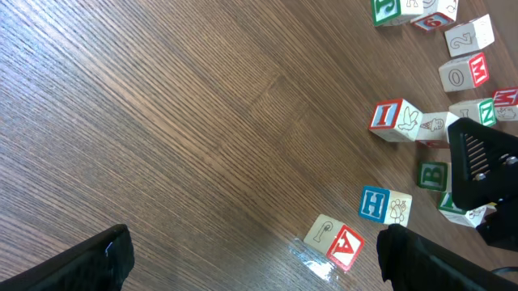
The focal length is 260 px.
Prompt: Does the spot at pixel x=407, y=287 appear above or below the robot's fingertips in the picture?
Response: below

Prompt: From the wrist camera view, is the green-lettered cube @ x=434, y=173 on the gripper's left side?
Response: no

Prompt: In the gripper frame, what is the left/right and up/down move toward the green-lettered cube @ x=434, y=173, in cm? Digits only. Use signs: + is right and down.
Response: (18.0, 7.0)

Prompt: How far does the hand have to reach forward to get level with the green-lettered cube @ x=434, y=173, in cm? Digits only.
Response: 15.8

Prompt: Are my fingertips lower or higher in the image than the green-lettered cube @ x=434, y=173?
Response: lower

